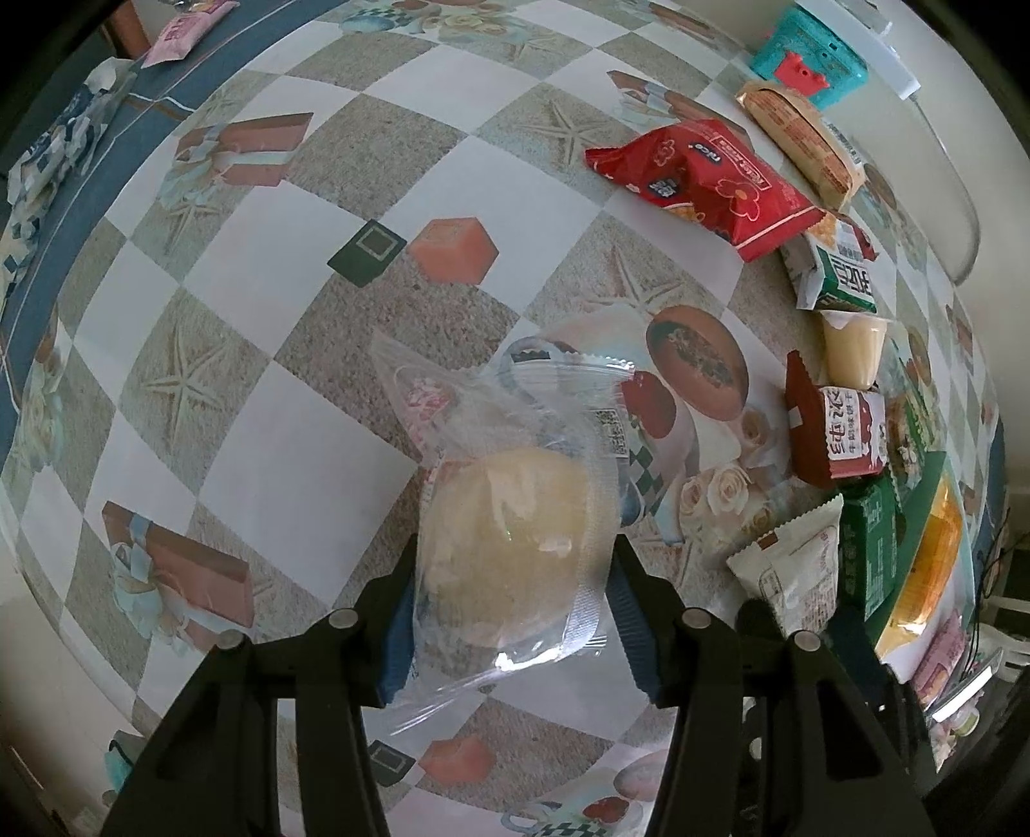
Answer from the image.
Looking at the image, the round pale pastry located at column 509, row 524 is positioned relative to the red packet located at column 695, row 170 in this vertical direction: down.
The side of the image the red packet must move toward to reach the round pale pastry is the left.
